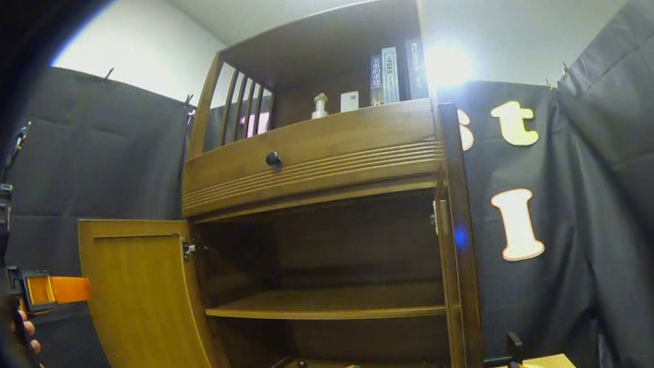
Work out how far the point at (246, 360) is from the camera's viewpoint. Measure in mm. No need to be exact. Return JSON.
Answer: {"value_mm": 631}
How far is the point at (225, 109) from me, looking through this camera (mm)? No need to be exact. Return JSON.
Answer: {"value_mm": 865}
How much distance separates the camera from the point at (265, 48) (mm)? No need to be exact. Return JSON.
Answer: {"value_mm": 816}
